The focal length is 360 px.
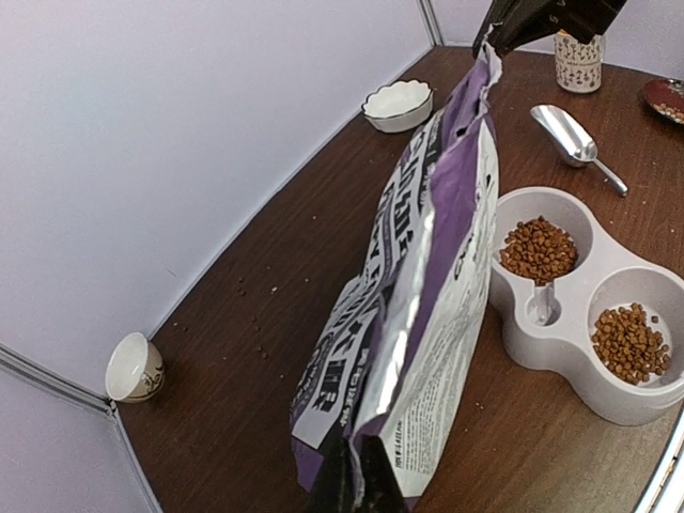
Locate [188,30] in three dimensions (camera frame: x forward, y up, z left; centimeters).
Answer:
(46.1, 38.8, 26.8)

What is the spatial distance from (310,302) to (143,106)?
411 mm

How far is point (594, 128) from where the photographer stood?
0.46 m

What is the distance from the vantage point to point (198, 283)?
618 millimetres

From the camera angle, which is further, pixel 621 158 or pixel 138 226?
pixel 138 226

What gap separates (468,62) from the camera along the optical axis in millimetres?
708

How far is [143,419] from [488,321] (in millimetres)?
538

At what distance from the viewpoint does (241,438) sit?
406 mm

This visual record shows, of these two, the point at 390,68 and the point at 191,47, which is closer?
the point at 191,47

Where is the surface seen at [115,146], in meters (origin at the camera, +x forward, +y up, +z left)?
(0.463, 0.190, 0.372)

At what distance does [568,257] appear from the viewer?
1.175 feet

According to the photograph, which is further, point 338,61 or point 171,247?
point 338,61

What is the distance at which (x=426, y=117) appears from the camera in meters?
0.62

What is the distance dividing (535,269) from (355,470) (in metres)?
0.36

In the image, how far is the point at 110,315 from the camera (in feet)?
1.79

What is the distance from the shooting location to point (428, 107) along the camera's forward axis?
60.4 cm

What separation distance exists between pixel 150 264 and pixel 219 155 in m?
0.23

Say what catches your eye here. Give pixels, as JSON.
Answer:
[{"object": "bag", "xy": [428, 299]}]
